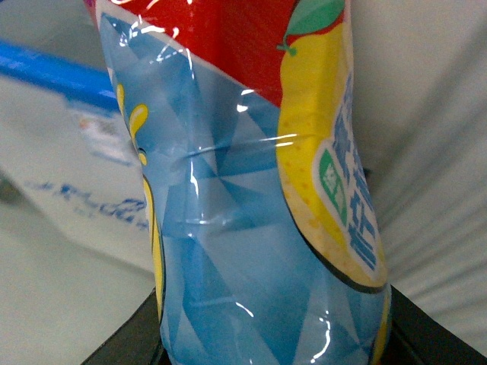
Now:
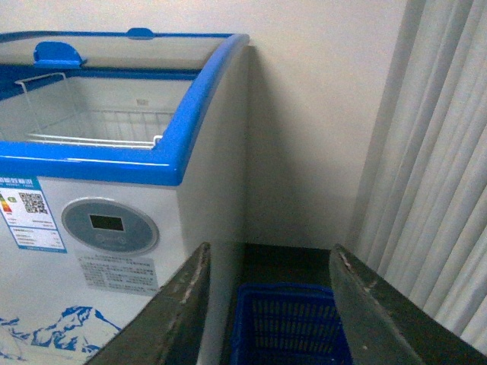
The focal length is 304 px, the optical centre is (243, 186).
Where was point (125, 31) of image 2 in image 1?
out of view
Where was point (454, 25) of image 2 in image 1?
out of view
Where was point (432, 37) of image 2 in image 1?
out of view
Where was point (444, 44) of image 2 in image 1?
out of view
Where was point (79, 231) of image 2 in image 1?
hidden
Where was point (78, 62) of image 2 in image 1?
out of view
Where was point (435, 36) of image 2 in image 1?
out of view
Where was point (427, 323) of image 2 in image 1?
on the gripper
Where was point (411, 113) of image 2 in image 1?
out of view
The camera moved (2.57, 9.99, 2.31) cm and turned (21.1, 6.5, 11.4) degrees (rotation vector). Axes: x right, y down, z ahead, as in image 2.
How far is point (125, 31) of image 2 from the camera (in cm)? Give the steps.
In image 1: out of view, so can't triangulate
Estimated depth ≈ 77.5 cm
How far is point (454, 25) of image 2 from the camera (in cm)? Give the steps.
In image 1: out of view, so can't triangulate
Estimated depth ≈ 47.7 cm
